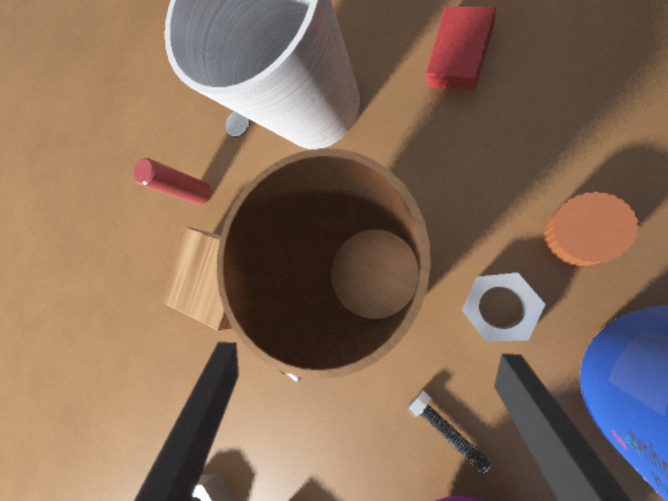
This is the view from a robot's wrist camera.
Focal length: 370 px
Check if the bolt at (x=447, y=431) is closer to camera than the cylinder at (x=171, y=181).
yes
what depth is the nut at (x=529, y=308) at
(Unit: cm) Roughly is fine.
18
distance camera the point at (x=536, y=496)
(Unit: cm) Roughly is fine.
18
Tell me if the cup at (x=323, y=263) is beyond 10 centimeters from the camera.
yes
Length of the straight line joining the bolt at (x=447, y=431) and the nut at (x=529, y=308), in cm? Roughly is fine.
8
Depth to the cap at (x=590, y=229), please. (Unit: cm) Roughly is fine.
17
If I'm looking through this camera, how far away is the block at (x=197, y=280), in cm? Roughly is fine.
23
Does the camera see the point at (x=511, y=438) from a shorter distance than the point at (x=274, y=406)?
yes
